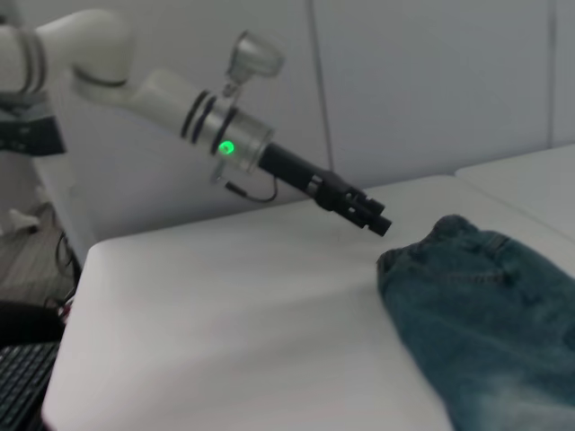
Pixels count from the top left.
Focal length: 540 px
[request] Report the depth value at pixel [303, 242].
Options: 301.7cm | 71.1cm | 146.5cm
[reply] 71.1cm
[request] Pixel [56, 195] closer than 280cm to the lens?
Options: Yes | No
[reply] Yes
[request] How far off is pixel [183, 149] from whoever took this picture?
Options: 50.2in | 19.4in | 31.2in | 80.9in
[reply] 31.2in
